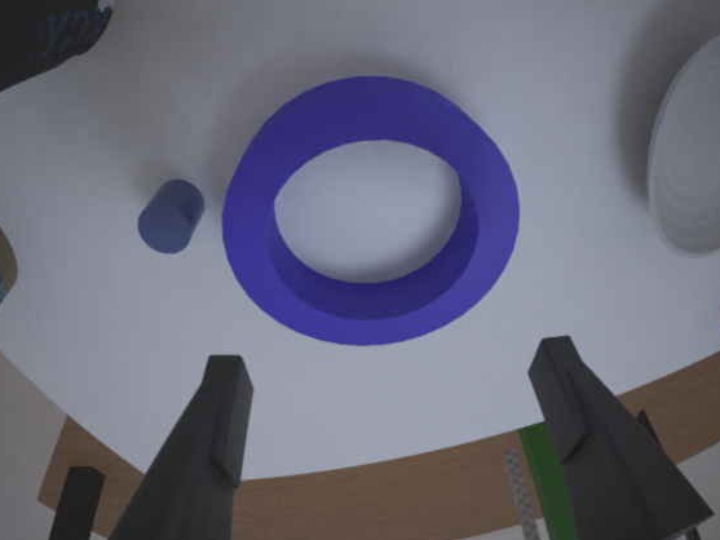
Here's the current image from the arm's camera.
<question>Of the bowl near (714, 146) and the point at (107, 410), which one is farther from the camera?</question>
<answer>the point at (107, 410)</answer>
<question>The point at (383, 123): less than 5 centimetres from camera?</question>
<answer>no</answer>
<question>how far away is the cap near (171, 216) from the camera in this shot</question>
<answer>13.4 centimetres</answer>
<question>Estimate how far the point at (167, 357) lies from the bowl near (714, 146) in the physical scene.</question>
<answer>31.3 centimetres</answer>
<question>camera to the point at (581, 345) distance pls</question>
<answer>22.6 centimetres</answer>
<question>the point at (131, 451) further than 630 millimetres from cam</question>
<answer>no</answer>
